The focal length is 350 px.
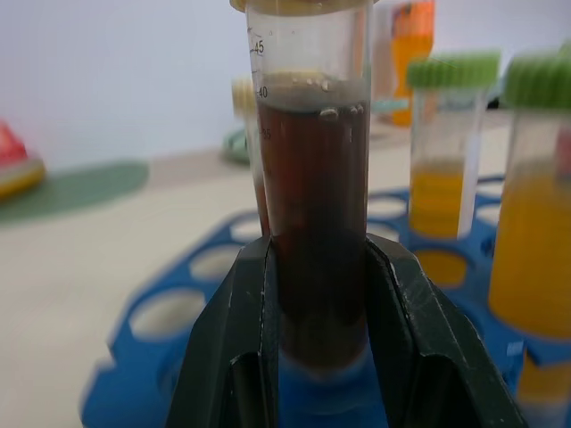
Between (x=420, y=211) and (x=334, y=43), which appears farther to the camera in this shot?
(x=420, y=211)

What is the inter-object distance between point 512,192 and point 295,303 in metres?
0.066

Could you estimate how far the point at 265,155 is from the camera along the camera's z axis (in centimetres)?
8.0

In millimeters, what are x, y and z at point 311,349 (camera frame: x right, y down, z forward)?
(7, 34, 89)

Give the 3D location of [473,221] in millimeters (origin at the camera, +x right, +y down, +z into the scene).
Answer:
(96, 4, 180)

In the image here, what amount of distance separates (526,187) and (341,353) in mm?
64

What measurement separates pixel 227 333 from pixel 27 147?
0.630m

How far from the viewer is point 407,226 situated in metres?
0.182

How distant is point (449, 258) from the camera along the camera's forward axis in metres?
0.159

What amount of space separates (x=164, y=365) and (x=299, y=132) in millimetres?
80

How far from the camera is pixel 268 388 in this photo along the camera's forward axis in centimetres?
6.1

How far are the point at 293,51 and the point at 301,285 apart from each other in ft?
0.167

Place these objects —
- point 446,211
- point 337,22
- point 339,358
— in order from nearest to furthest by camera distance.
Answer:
point 337,22 < point 339,358 < point 446,211

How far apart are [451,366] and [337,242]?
0.107ft

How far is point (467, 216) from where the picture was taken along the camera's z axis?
0.168m

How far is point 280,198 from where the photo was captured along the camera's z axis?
80 mm

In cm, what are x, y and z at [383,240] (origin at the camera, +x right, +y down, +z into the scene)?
(2.3, 0.6, 8.4)

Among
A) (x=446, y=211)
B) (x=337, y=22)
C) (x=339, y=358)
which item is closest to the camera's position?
(x=337, y=22)

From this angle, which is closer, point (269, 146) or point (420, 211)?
point (269, 146)

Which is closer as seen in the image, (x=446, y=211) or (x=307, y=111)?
(x=307, y=111)

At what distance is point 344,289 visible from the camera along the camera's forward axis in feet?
0.272

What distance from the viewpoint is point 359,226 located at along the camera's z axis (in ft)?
0.266

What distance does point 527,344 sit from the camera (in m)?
0.098
